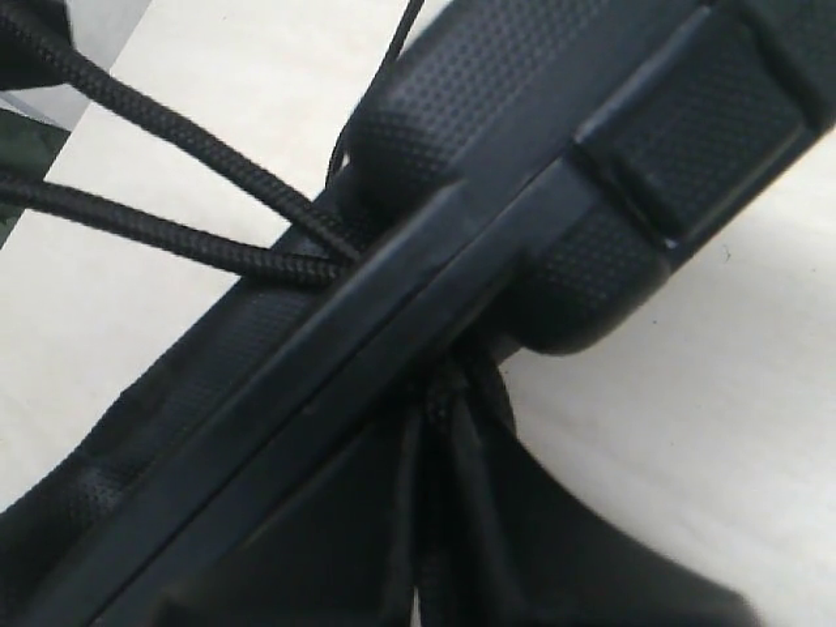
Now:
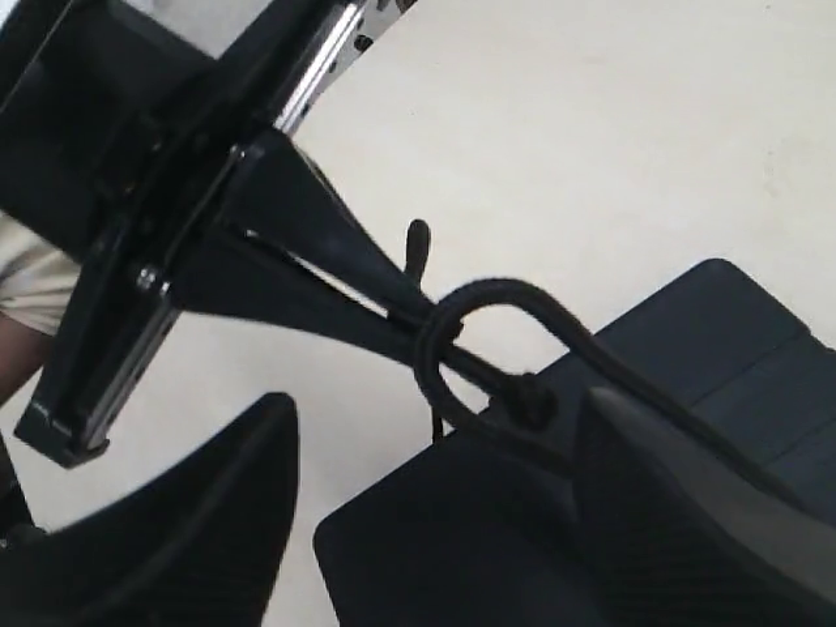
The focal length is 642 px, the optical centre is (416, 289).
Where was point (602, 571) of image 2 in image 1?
on the gripper
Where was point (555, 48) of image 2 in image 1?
out of view
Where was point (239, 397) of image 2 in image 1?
[102, 381]
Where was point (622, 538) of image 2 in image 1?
on the gripper
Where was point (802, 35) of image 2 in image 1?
out of view
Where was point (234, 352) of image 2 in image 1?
[92, 335]
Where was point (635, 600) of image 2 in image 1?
on the gripper
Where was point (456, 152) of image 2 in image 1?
[280, 49]
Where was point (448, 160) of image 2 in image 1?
[274, 60]
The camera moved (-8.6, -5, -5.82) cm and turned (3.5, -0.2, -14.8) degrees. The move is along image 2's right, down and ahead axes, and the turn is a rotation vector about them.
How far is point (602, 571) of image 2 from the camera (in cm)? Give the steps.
Same point in image 1: it moves with the camera, so can't triangulate
Estimated depth ≈ 9.9 cm
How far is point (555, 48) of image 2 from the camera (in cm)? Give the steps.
Same point in image 1: out of view, so can't triangulate
Estimated depth ≈ 56.0 cm
